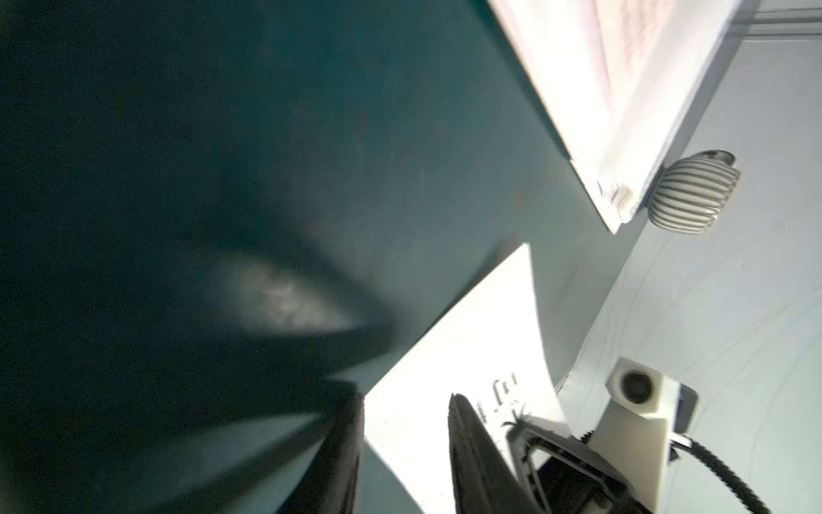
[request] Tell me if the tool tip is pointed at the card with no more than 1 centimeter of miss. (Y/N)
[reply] N
